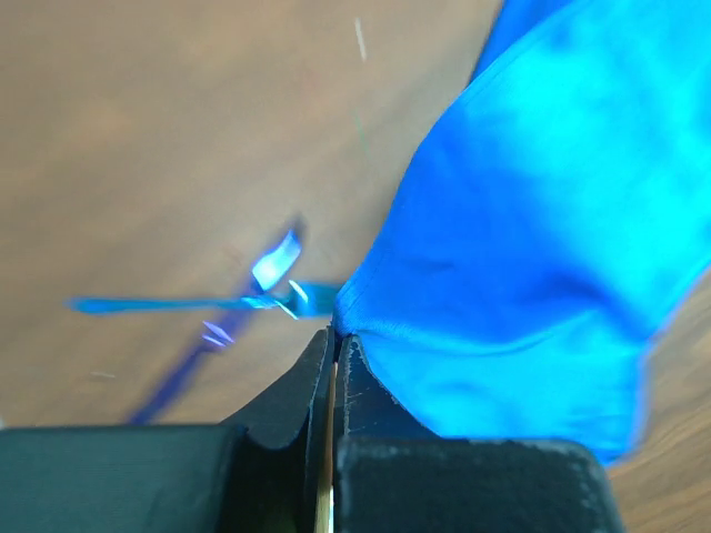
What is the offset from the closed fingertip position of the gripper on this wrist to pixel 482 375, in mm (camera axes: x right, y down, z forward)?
(86, 44, 133)

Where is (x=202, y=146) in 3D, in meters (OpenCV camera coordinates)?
(-0.121, -0.094, 0.327)

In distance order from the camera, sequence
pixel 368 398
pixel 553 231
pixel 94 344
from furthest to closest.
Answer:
pixel 94 344
pixel 553 231
pixel 368 398

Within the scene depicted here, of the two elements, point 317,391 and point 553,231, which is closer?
point 317,391

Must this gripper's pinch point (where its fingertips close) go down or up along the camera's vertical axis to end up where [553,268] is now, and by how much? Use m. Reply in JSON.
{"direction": "up", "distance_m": 0.026}

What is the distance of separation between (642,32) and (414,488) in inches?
13.21

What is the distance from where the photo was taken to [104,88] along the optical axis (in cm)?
33.0

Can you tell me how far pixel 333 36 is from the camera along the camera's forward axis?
31.7 centimetres

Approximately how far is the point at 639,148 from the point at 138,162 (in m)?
0.355

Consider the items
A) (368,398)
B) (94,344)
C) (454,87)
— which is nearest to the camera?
(368,398)

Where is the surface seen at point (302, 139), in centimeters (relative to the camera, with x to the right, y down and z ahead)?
(-4.5, -9.7, 32.2)

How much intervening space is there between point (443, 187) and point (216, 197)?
17.1 centimetres

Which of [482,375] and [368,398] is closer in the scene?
[368,398]

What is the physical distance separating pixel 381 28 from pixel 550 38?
117 mm

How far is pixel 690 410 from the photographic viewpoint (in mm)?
313

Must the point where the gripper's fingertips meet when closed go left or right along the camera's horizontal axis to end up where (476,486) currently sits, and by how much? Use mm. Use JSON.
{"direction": "right", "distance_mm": 16}

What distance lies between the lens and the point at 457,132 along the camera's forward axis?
0.277m

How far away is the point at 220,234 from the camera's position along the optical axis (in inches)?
12.96

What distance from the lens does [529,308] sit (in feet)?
0.912

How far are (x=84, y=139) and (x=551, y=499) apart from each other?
1.304ft

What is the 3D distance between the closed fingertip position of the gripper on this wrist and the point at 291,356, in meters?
0.192

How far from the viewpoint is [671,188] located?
27.6 centimetres

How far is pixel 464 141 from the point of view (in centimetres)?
27.6

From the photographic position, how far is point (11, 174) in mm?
338

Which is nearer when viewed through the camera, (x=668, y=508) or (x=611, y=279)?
(x=611, y=279)

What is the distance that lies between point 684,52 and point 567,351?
0.200 meters

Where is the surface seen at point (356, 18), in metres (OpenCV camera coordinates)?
(-0.005, -0.185, 0.316)
